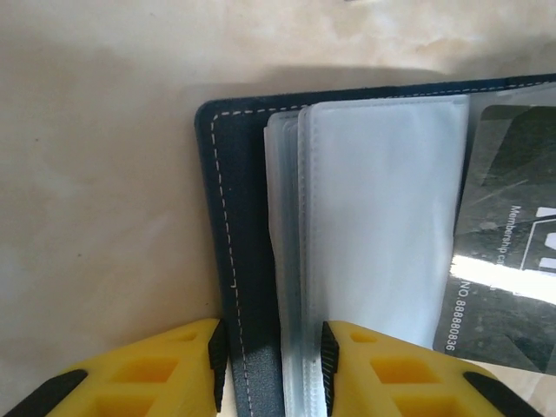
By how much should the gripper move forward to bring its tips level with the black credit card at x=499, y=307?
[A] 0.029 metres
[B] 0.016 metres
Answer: B
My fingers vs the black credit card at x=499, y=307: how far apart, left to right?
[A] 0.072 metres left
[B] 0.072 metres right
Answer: B
